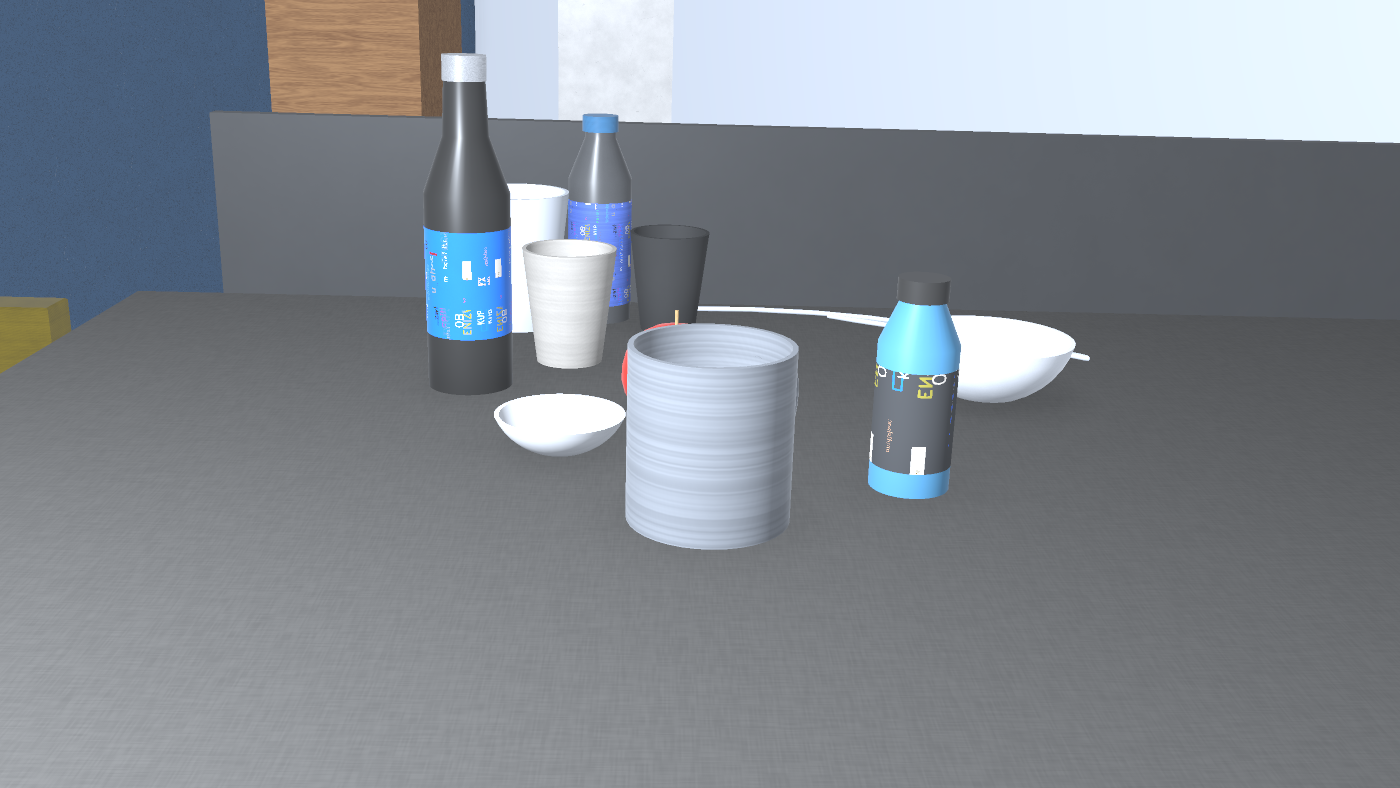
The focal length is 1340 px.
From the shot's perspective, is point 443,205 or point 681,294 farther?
point 681,294

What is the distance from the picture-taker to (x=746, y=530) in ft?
2.302

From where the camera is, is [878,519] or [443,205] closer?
[878,519]

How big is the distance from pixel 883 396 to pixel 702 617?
20.6 cm

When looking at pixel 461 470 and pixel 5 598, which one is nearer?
pixel 5 598

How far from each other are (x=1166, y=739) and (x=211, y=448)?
57.5 centimetres

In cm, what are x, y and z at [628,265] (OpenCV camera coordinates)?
(-6.1, -11.0, 114.4)

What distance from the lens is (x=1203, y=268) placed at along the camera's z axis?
4.920 ft

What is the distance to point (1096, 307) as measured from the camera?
1.510 meters

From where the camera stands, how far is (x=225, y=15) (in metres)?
4.055

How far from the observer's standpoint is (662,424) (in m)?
0.687

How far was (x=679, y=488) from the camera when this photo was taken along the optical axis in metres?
0.693

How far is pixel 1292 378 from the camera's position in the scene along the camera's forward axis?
104.4 cm

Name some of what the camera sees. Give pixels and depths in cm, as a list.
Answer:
- bowl (559,420): 86.9 cm

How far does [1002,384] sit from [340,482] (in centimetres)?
45.0

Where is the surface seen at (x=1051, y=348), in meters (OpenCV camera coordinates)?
(0.261, -0.034, 0.993)

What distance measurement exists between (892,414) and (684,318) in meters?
0.374

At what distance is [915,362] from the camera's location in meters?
0.753
